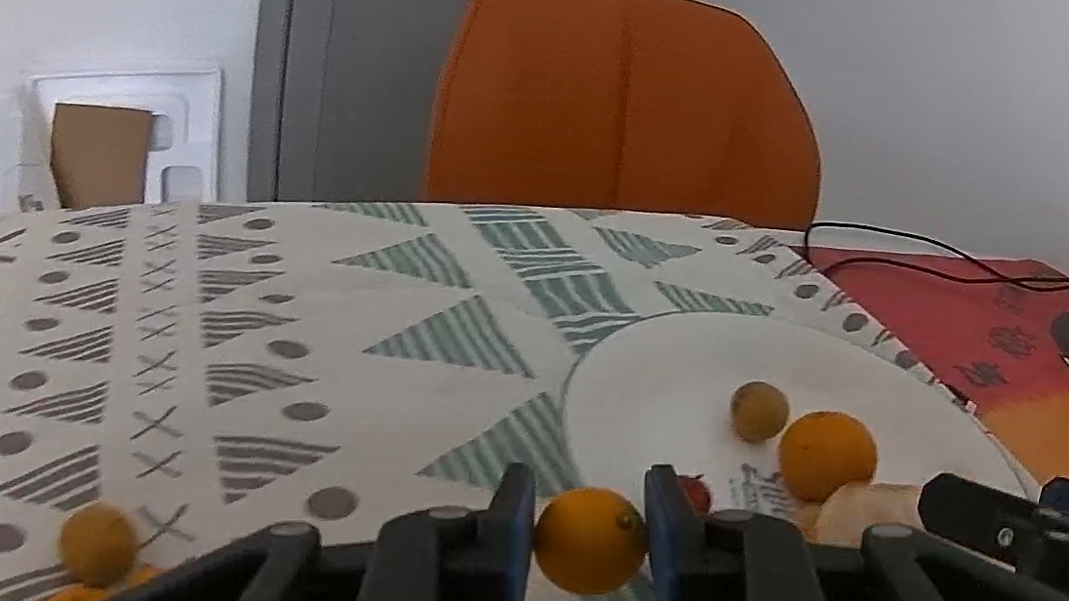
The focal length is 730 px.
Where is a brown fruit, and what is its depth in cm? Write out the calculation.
Position in the image: (760, 412)
Edge pixels: (759, 381), (759, 444)
Span in the image = 444 - 381 = 63 px
Physical span ≈ 2.8 cm
Depth = focal length * physical span / span in the image = 730 * 2.8 / 63 = 32.4 cm
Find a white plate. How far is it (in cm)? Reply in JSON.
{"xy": [893, 380], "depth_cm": 34.2}
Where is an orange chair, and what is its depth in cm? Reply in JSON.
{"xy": [620, 97], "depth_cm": 79.5}
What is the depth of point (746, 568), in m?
0.088
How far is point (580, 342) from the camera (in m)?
0.370
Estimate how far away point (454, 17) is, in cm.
153.6
